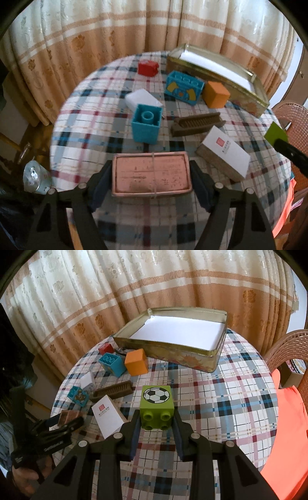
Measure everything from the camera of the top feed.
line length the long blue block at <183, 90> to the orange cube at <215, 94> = 61 millimetres
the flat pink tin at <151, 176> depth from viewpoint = 96 millimetres
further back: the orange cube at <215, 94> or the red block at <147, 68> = the red block
